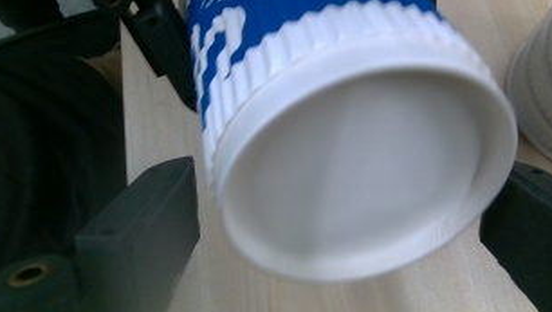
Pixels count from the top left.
1. Hey, which is nearer the camera, the point at 211,20 or the point at 423,26?
A) the point at 423,26 B) the point at 211,20
A)
2. Hey, which is nearer the camera, the point at 193,300 or the point at 105,233?
A) the point at 105,233 B) the point at 193,300
A)
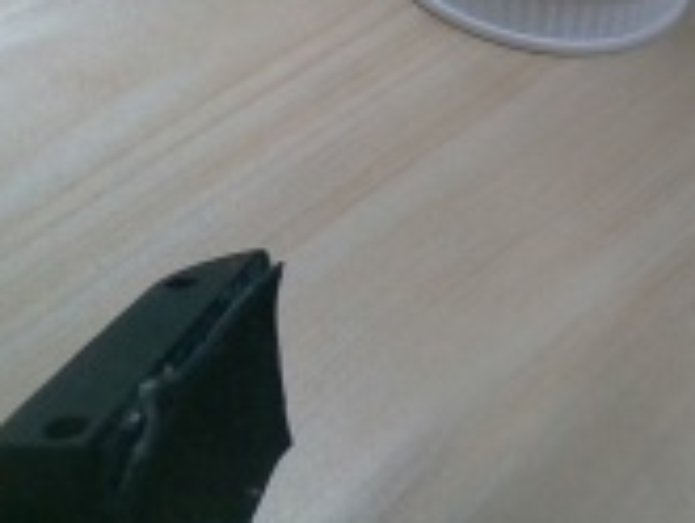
3. Hey, which is nearer the camera, the point at 448,436 or the point at 398,132?
A) the point at 448,436 B) the point at 398,132
A)
4. Hey, which is nearer the camera, the point at 52,267 or the point at 402,94?
A) the point at 402,94 B) the point at 52,267
B)
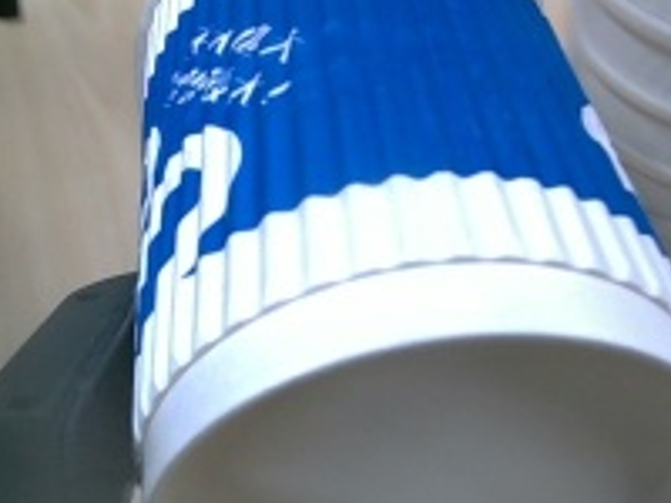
5. Hey, which is nearer the camera, the point at 25,216 or the point at 45,474?
A) the point at 25,216 B) the point at 45,474
B)
6. Hey, which is nearer the camera, the point at 390,11 or the point at 31,243?
A) the point at 390,11 B) the point at 31,243
A)
